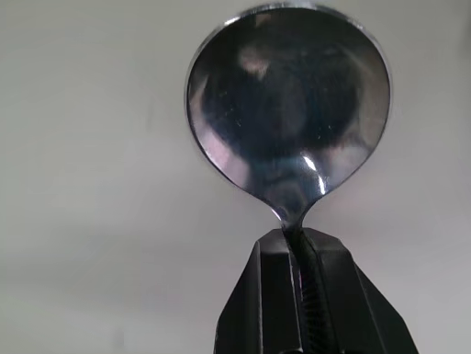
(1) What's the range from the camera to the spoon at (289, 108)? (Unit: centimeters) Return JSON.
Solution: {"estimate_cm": 8.7}
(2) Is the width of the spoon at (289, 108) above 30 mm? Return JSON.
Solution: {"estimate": true}
